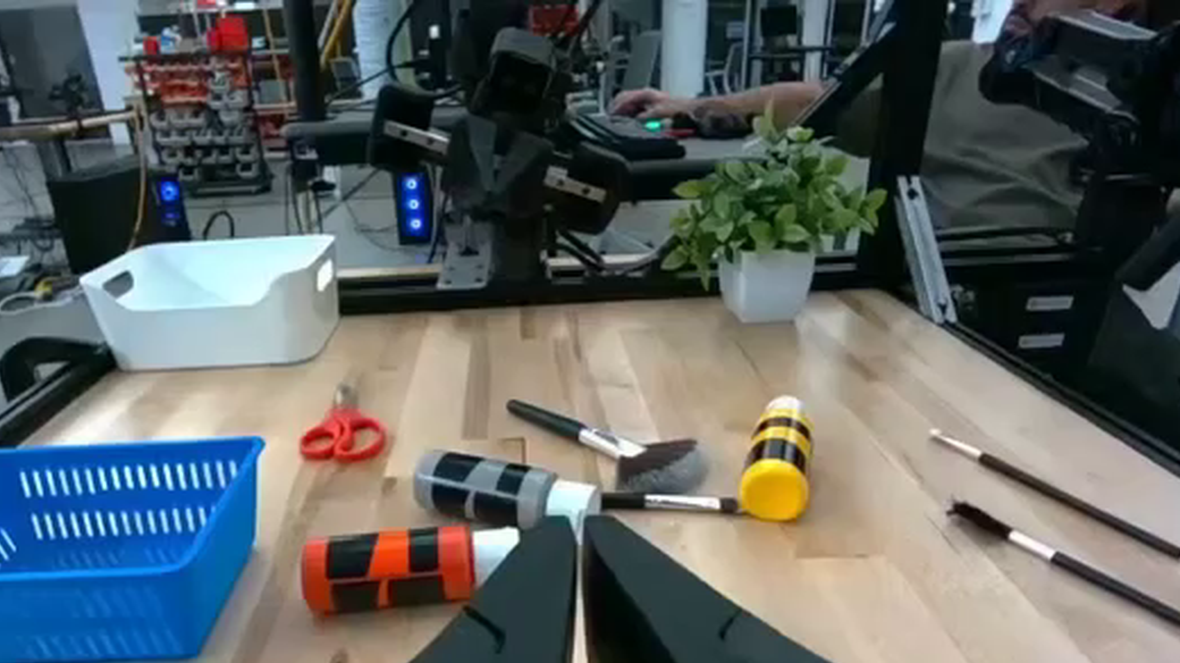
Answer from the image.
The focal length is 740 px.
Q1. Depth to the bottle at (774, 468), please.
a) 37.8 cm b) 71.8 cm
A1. a

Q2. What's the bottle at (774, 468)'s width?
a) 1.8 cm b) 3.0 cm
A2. b

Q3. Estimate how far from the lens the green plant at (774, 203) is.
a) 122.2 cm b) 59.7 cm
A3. b

